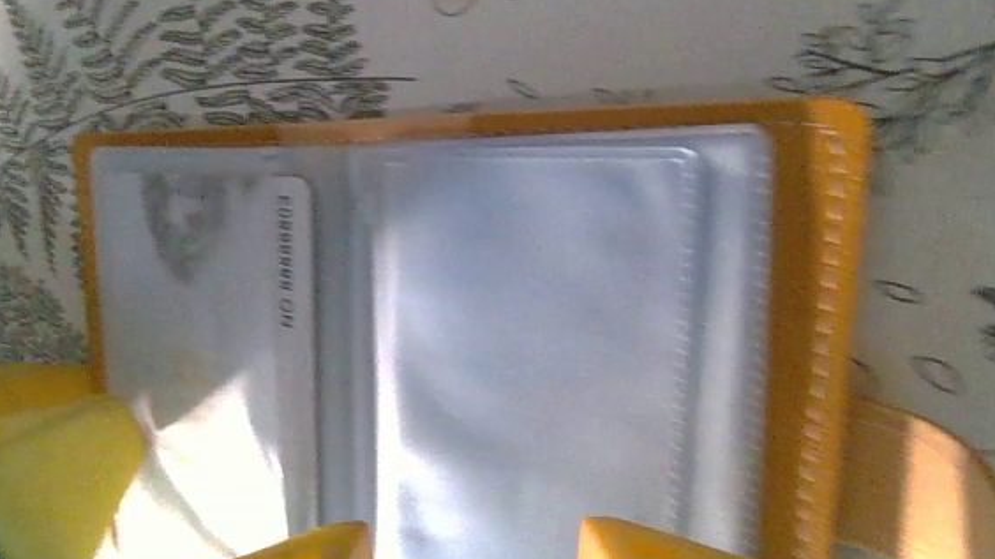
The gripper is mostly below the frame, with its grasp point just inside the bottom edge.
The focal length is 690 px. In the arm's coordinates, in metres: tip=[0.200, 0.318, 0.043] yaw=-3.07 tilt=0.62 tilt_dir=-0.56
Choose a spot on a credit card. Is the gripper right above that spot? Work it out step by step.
Credit card: pixel (200, 314)
Where the gripper would land: (541, 501)
Error right in the image ≈ -0.073 m
Error up in the image ≈ 0.028 m
Image right, in the arm's axes = (cos(yaw), sin(yaw)) = (cos(-3.07), sin(-3.07)) = (-0.997, -0.072)
Image up, in the arm's axes = (-sin(yaw), cos(yaw)) = (0.072, -0.997)
Move = error right * image right + error up * image up = -0.073 * (-0.997, -0.072) + 0.028 * (0.072, -0.997) = (0.075, -0.023) m
Target = tip + move = (0.200, 0.318) + (0.075, -0.023) = (0.275, 0.295) m
Length of the move = sqrt(0.075^2 + (-0.023)^2) = 0.078 m
Lined up (within 0.02 m)? 0.078 >= 0.02, so no
